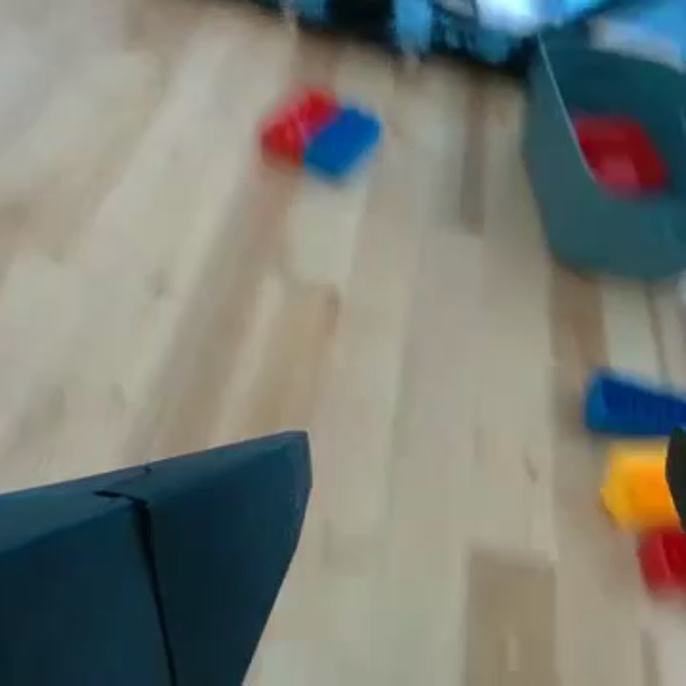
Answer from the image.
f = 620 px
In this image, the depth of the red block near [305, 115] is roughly 17.2 inches.
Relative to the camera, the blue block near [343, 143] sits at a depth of 17.0 inches.
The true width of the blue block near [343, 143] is 1.3 inches.
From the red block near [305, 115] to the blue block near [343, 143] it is 1.4 inches.
